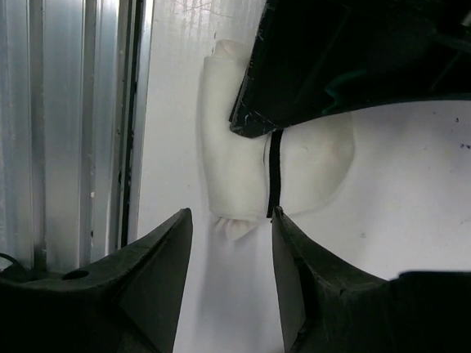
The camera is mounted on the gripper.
Would denying that the white sock near (234, 176) is to the left of the metal rail near (56, 106) be a mistake?

no

If the metal rail near (56, 106) is nudged a bit to the right in the camera view, does the horizontal gap between it and the white sock near (234, 176) shrink?

yes

If the photo were rotated 90 degrees clockwise, which would be further right: the white sock near (234, 176) or the metal rail near (56, 106)?

the metal rail

Printing this photo line by line beginning at the top, would the white sock near (234, 176) start printing later than the metal rail near (56, 106)?

yes

